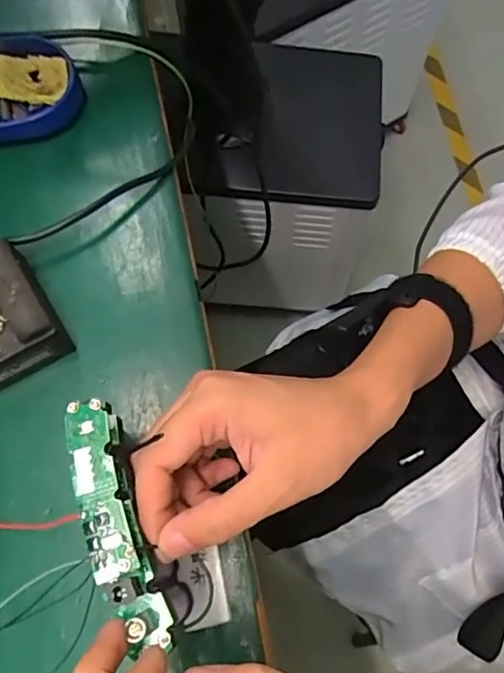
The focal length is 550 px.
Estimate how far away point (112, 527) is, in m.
0.234
